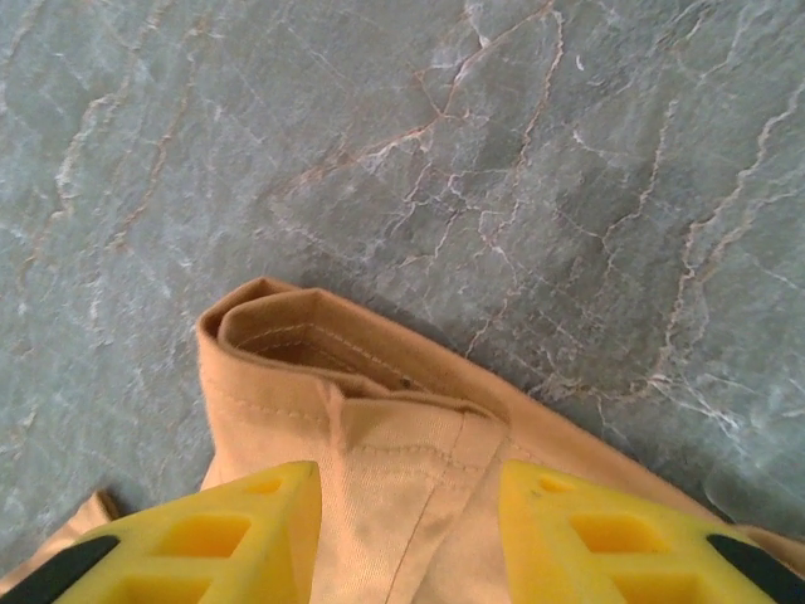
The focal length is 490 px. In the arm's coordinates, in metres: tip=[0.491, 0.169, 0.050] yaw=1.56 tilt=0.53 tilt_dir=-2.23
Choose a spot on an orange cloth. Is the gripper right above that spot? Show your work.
Orange cloth: pixel (409, 428)
Where the gripper would land: (443, 445)
Error right in the picture ≈ -0.007 m
Error up in the picture ≈ 0.004 m
Picture right, in the arm's axes = (cos(yaw), sin(yaw)) = (cos(1.56), sin(1.56)) = (0.011, 1.000)
Picture up, in the arm's axes = (-sin(yaw), cos(yaw)) = (-1.000, 0.011)
Move = error right · picture right + error up · picture up = -0.007 · (0.011, 1.000) + 0.004 · (-1.000, 0.011) = (-0.004, -0.007) m
New position = tip + move = (0.491, 0.169) + (-0.004, -0.007) = (0.487, 0.162) m
Distance to move = √((-0.004)² + (-0.007)²) = 0.008 m
Lined up (within 0.02 m)? 0.008 < 0.02, so yes
